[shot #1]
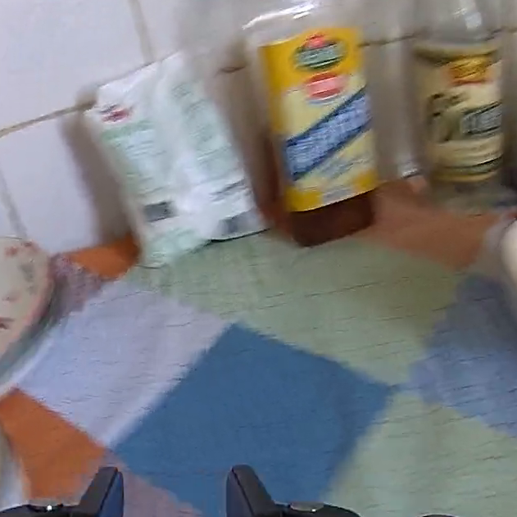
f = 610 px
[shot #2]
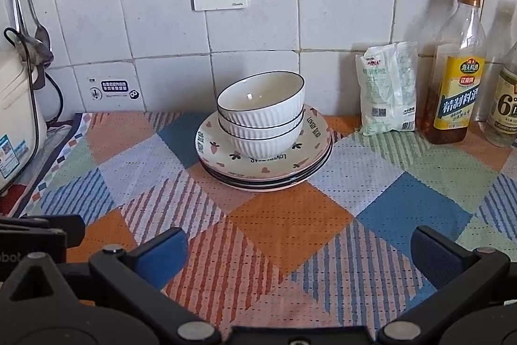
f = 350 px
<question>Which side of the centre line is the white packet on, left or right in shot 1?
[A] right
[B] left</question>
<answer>B</answer>
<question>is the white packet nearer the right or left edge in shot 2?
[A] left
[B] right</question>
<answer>B</answer>
